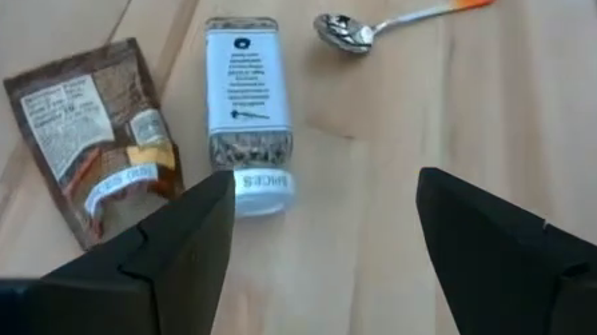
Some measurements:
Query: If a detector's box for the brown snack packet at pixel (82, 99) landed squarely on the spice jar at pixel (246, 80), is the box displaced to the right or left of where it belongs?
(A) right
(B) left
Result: (A)
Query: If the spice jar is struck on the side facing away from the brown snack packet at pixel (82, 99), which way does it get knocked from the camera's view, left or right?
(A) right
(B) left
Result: (B)
